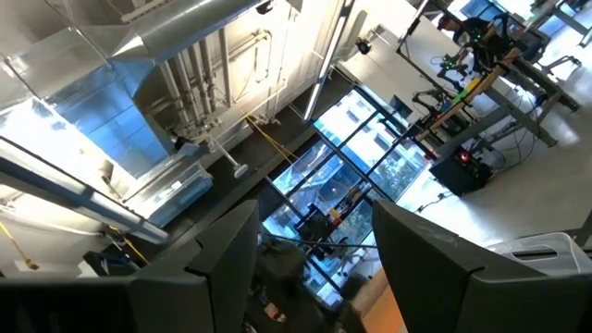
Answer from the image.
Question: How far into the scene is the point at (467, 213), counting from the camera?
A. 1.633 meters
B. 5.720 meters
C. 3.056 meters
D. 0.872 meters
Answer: C.

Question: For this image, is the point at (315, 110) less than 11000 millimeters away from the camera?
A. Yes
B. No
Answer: A.

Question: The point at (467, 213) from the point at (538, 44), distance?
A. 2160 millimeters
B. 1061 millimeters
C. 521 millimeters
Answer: A.

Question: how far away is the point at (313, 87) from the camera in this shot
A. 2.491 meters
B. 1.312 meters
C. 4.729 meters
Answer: C.

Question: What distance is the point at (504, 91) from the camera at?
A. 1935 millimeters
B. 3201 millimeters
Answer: B.

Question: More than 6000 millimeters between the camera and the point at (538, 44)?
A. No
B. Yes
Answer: A.

